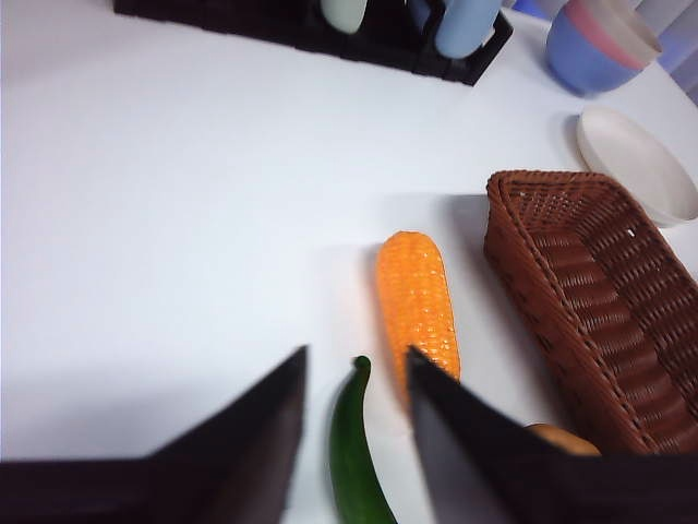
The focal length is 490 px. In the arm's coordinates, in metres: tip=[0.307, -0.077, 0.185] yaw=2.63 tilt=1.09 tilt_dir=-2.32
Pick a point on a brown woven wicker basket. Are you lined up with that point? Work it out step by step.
Brown woven wicker basket: pixel (594, 281)
Where the gripper would land if lowered straight down: (223, 510)
Offset right in the picture ≈ 0.298 m
Offset up in the picture ≈ 0.209 m
Picture right, in the arm's axes = (cos(yaw), sin(yaw)) = (cos(2.63), sin(2.63)) = (-0.872, 0.490)
Picture up, in the arm's axes = (-sin(yaw), cos(yaw)) = (-0.490, -0.872)
Move = offset right × picture right + offset up × picture up = 0.298 × (-0.872, 0.490) + 0.209 × (-0.490, -0.872) = (-0.362, -0.036) m
Goal = tip + move = (0.307, -0.077) + (-0.362, -0.036) = (-0.055, -0.113) m
Length of the move = √((-0.362)² + (-0.036)²) = 0.364 m
Lined up (within 0.02 m)? 0.364 ≥ 0.02, so no
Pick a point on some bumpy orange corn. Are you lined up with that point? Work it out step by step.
Bumpy orange corn: pixel (412, 288)
Where the gripper would land if lowered straight down: (223, 510)
Offset right in the picture ≈ 0.091 m
Offset up in the picture ≈ 0.129 m
Picture right, in the arm's axes = (cos(yaw), sin(yaw)) = (cos(2.63), sin(2.63)) = (-0.872, 0.490)
Picture up, in the arm's axes = (-sin(yaw), cos(yaw)) = (-0.490, -0.872)
Move = offset right × picture right + offset up × picture up = 0.091 × (-0.872, 0.490) + 0.129 × (-0.490, -0.872) = (-0.143, -0.068) m
Goal = tip + move = (0.307, -0.077) + (-0.143, -0.068) = (0.164, -0.145) m
Length of the move = √((-0.143)² + (-0.068)²) = 0.158 m
Lined up (within 0.02 m)? 0.158 ≥ 0.02, so no
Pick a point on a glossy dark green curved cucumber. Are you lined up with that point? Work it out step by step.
Glossy dark green curved cucumber: pixel (362, 504)
Where the gripper would land if lowered straight down: (223, 510)
Offset right in the picture ≈ 0.063 m
Offset up in the picture ≈ 0.001 m
Picture right, in the arm's axes = (cos(yaw), sin(yaw)) = (cos(2.63), sin(2.63)) = (-0.872, 0.490)
Picture up, in the arm's axes = (-sin(yaw), cos(yaw)) = (-0.490, -0.872)
Move = offset right × picture right + offset up × picture up = 0.063 × (-0.872, 0.490) + 0.001 × (-0.490, -0.872) = (-0.055, 0.030) m
Goal = tip + move = (0.307, -0.077) + (-0.055, 0.030) = (0.252, -0.047) m
Length of the move = √((-0.055)² + 0.030²) = 0.063 m
Lined up (within 0.02 m)? 0.063 ≥ 0.02, so no
